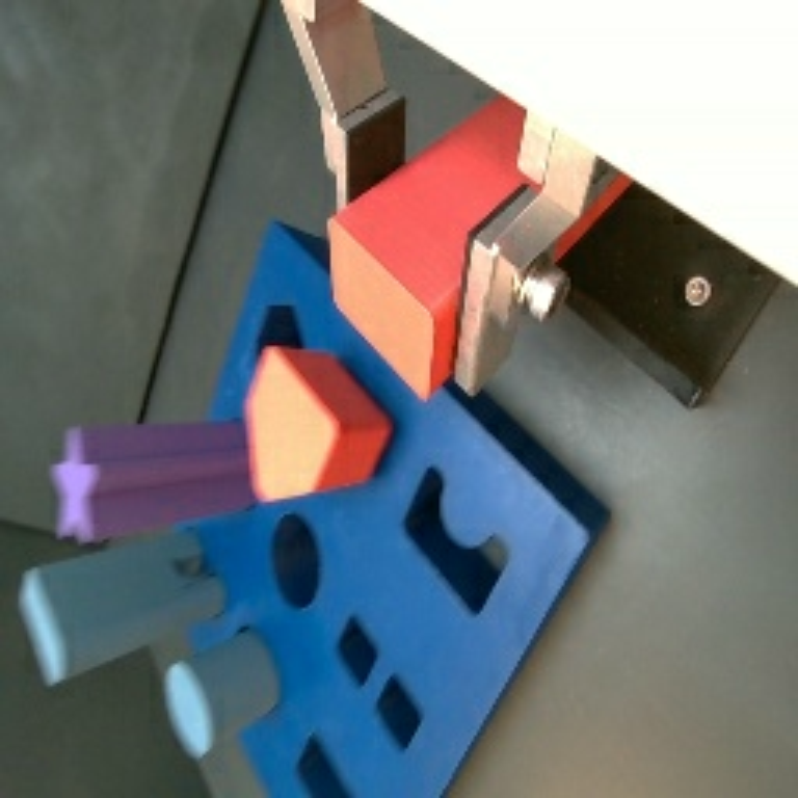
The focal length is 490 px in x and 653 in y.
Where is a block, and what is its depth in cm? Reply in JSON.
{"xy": [313, 428], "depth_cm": 21.6}
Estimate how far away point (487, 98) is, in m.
0.277
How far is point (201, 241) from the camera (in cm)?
42.9
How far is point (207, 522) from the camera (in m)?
0.343
